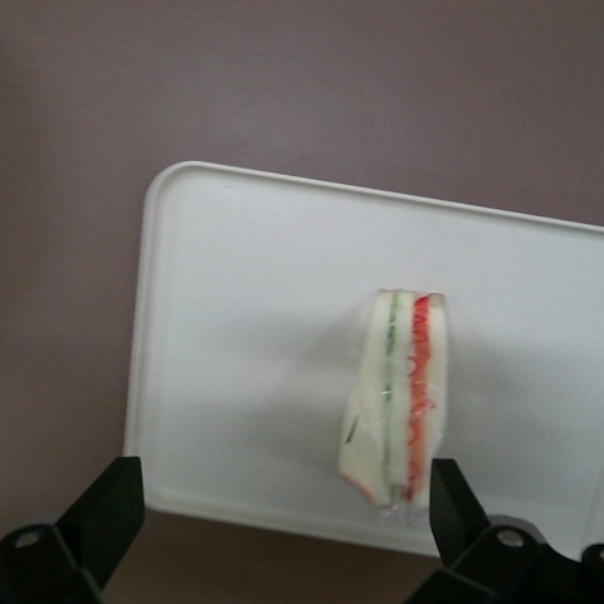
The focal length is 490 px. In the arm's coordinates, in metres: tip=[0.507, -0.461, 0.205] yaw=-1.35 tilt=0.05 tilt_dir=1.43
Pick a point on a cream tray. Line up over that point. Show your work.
Cream tray: pixel (249, 316)
Where the gripper would land: (321, 339)
Error right in the picture: about -0.053 m
Error up in the picture: about 0.017 m
Picture right, in the arm's axes = (cos(yaw), sin(yaw)) = (cos(-1.35), sin(-1.35)) = (0.219, -0.976)
Picture up, in the arm's axes = (-sin(yaw), cos(yaw)) = (0.976, 0.219)
Move = error right * picture right + error up * picture up = -0.053 * (0.219, -0.976) + 0.017 * (0.976, 0.219) = (0.005, 0.055) m
Goal = tip + move = (0.507, -0.461) + (0.005, 0.055) = (0.512, -0.406) m
Length of the move = sqrt(0.005^2 + 0.055^2) = 0.055 m
Lined up already (within 0.02 m)? 0.055 >= 0.02, so no
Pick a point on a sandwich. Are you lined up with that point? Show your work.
Sandwich: pixel (398, 397)
Where the gripper would land: (321, 339)
Error right in the picture: about 0.050 m
Error up in the picture: about -0.022 m
Picture right, in the arm's axes = (cos(yaw), sin(yaw)) = (cos(-1.35), sin(-1.35)) = (0.219, -0.976)
Picture up, in the arm's axes = (-sin(yaw), cos(yaw)) = (0.976, 0.219)
Move = error right * picture right + error up * picture up = 0.050 * (0.219, -0.976) + (-0.022) * (0.976, 0.219) = (-0.011, -0.054) m
Goal = tip + move = (0.507, -0.461) + (-0.011, -0.054) = (0.496, -0.515) m
Length of the move = sqrt((-0.011)^2 + (-0.054)^2) = 0.055 m
Lined up (within 0.02 m)? 0.055 >= 0.02, so no
